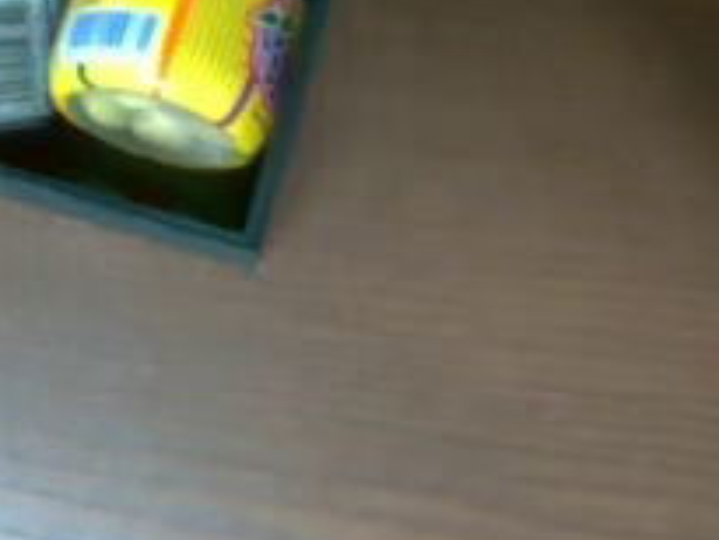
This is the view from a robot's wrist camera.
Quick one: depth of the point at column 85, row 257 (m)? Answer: About 0.325 meters.
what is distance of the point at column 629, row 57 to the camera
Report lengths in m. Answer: About 0.347 meters.
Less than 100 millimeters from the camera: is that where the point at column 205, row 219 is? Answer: No.
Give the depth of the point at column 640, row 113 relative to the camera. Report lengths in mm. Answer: About 346 millimeters.
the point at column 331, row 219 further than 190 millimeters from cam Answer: Yes.
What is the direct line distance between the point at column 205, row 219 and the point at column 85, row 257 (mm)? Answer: About 54 millimeters.
